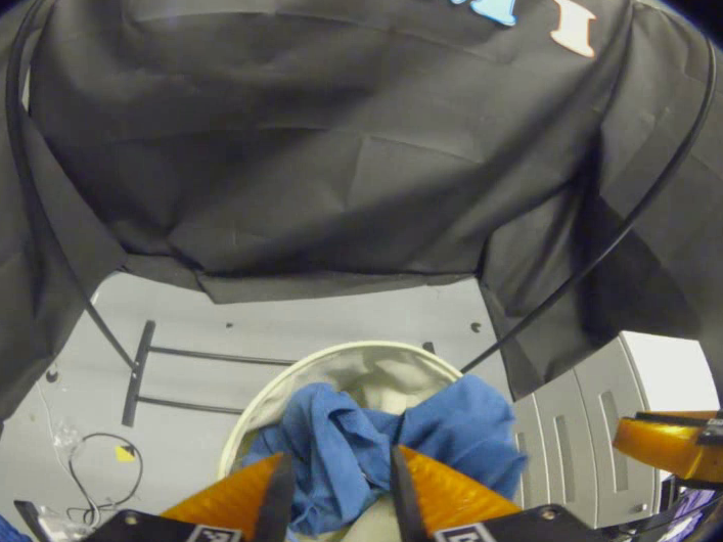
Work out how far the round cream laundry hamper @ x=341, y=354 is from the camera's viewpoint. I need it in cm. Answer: 44.7 cm
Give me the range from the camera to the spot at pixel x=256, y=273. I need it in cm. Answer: 90.8 cm
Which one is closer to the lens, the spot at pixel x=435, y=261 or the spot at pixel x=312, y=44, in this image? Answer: the spot at pixel x=312, y=44
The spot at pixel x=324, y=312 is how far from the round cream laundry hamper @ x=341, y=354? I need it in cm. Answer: 52.0 cm
